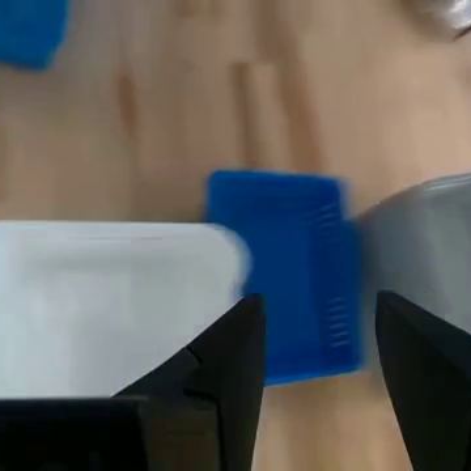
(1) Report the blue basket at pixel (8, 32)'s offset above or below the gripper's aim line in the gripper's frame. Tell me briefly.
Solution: Nudge it 9 cm up.
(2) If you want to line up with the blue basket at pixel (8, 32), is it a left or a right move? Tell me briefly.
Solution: I'd say left.
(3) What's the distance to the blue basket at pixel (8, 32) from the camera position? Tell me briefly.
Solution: Its depth is about 29 cm.
